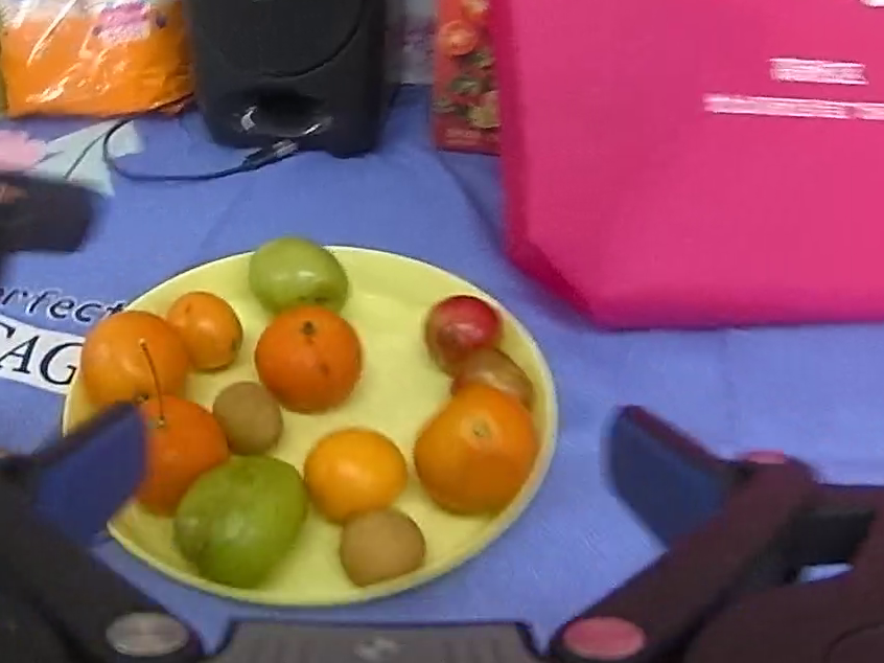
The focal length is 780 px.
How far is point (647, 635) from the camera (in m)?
0.056
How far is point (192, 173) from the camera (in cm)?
47.5
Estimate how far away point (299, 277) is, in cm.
33.6
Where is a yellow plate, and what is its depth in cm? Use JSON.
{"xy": [415, 384], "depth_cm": 32.0}
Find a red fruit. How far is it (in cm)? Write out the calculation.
Position in the image: (460, 326)
Opposite edges: (427, 349), (493, 306)
Apparent size = sqrt((493 - 427)**2 + (349 - 306)**2) = 79 px
Real size ~ 3.3 cm
Distance from the camera = focal length * real size / apparent size = 780 * 3.3 / 79 = 32.6 cm
